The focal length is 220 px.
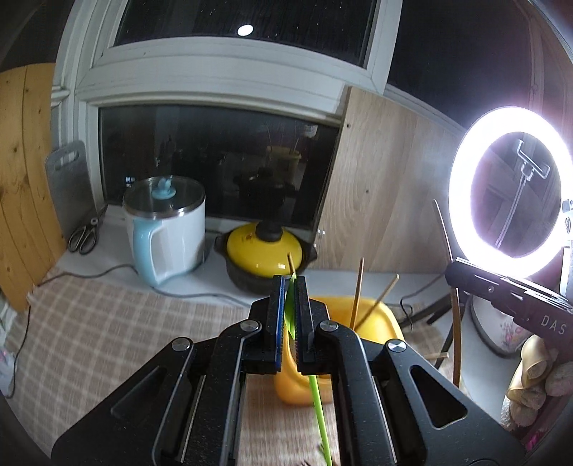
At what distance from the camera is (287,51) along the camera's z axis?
12.68 inches

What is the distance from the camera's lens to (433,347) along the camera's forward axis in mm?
350

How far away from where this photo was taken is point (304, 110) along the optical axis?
0.403m

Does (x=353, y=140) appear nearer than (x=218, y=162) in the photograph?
Yes

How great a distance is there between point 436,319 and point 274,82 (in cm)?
59.6

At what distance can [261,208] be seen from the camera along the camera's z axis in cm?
56.8

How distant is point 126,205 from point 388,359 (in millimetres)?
410

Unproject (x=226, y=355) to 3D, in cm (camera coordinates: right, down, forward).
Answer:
(-2.0, 4.3, 6.3)

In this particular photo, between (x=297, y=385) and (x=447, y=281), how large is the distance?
16.8cm

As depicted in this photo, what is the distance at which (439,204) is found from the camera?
48.3 centimetres

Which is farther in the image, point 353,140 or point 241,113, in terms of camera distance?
point 241,113

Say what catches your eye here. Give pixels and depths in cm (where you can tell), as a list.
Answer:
- yellow tub [379,315]: 25.5 cm
- yellow-lidded clay pot [265,251]: 37.8 cm
- bright ring light [515,194]
- grey cutting board [68,179]
- checked tablecloth [107,323]
- dark window [215,161]

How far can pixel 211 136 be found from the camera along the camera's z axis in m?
0.452

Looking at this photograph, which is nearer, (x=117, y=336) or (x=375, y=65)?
(x=117, y=336)

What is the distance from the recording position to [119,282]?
332 millimetres

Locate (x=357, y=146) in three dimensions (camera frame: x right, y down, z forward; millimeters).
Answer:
(139, -159, 404)

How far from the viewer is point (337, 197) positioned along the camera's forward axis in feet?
1.464

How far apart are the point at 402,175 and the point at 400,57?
1.002ft
